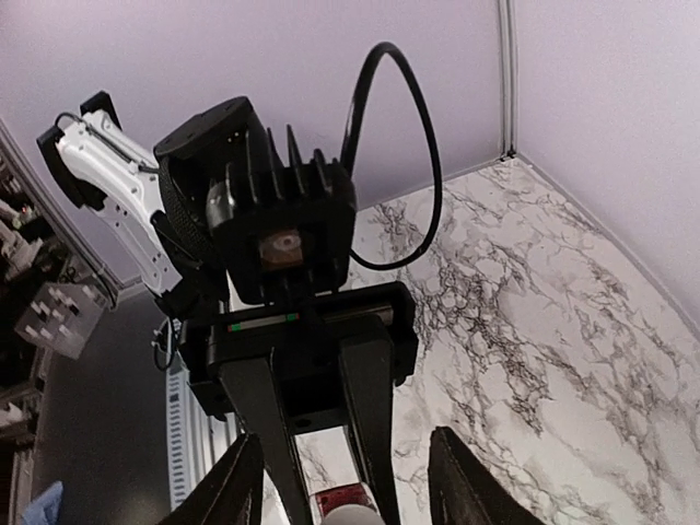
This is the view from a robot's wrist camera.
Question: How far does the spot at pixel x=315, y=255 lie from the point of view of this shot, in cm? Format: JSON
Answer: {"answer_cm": 10.6}

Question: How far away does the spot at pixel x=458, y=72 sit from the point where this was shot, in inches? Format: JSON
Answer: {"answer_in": 28.0}

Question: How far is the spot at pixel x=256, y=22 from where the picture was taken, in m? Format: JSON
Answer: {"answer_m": 0.548}

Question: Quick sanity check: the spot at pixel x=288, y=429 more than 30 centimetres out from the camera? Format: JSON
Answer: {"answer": false}

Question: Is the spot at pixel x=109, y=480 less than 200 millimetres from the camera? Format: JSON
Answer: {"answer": false}

